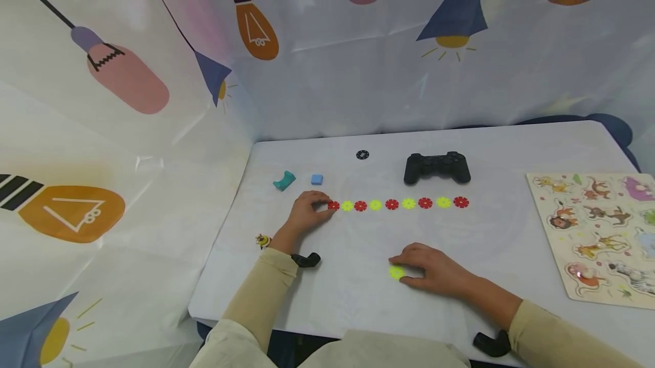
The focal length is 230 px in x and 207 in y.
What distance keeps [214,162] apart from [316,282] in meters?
0.424

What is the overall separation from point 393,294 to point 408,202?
0.790 feet

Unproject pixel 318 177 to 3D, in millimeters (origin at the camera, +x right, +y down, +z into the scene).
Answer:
(-26, -25, 684)

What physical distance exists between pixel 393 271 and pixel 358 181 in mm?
275

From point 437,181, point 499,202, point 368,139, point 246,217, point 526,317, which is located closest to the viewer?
point 526,317

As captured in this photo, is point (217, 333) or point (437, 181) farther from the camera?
point (437, 181)

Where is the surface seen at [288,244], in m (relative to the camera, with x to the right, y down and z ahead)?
(-0.090, 0.154, 0.546)

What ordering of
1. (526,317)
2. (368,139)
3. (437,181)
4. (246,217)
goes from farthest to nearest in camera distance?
(368,139) → (246,217) → (437,181) → (526,317)

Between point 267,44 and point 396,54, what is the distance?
0.295 meters

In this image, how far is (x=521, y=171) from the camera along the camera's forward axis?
1.867 ft

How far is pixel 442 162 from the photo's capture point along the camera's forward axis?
1.909 ft

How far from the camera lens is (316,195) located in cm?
61.7

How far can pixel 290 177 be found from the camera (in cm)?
70.0

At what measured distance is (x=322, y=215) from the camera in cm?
58.5

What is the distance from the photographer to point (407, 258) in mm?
469

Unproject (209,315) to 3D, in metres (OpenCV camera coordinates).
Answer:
(-0.270, 0.331, 0.536)

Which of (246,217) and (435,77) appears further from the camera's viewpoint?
(246,217)

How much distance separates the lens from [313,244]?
0.576m

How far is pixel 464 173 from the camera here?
1.885 feet

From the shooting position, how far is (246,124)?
2.448 feet

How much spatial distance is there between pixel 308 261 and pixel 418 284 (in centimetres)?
22.9

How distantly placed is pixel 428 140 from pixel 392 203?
0.877 ft

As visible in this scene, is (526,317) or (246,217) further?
(246,217)
